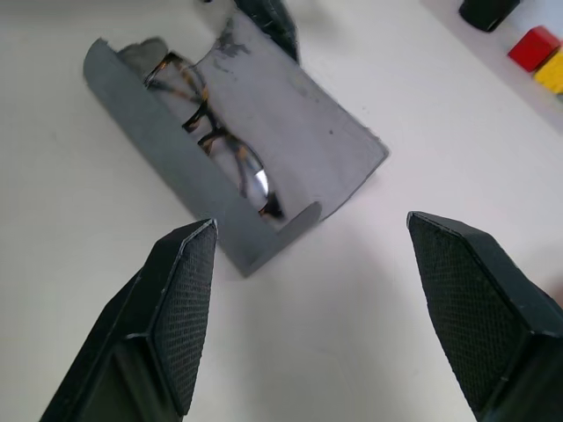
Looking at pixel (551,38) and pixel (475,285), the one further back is pixel (551,38).
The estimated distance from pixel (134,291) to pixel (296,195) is 146 millimetres.
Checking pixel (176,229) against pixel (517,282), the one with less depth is pixel (517,282).
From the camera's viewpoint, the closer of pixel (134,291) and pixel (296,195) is pixel (134,291).
